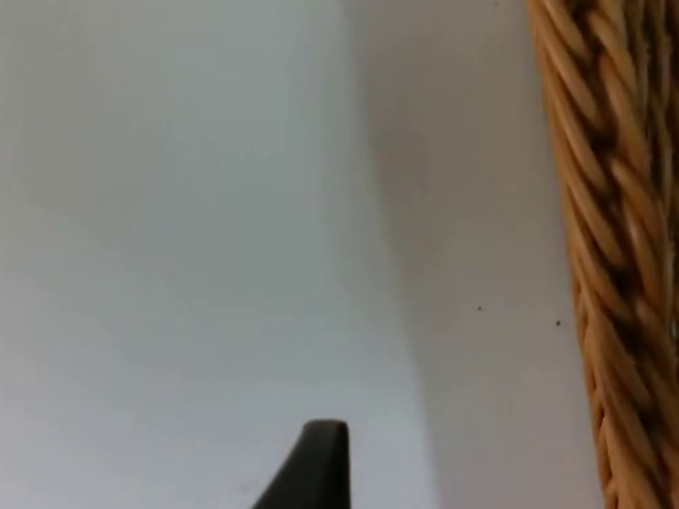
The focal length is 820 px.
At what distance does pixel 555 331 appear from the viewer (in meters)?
0.210

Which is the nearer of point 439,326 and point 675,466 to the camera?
point 675,466

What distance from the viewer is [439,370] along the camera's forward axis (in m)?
0.208

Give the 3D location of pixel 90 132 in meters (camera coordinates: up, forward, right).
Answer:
(0.029, 0.199, -0.059)

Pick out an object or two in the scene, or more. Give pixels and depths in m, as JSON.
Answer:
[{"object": "woven wall", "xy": [663, 249], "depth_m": 0.147}]

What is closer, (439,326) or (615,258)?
(615,258)

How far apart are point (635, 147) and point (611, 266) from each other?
22 mm

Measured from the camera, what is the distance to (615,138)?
146 mm

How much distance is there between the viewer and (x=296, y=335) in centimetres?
20.4

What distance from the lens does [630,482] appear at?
15.1 cm

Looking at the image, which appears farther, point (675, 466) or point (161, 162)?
point (161, 162)

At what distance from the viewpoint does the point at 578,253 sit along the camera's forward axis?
0.497ft

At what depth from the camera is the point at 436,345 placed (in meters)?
0.208

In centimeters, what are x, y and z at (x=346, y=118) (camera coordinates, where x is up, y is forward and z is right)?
(3.4, 20.4, 0.2)

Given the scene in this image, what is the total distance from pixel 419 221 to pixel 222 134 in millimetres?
53

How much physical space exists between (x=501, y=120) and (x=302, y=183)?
0.053 meters

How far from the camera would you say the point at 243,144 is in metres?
0.202

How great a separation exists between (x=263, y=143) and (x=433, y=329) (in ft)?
0.207
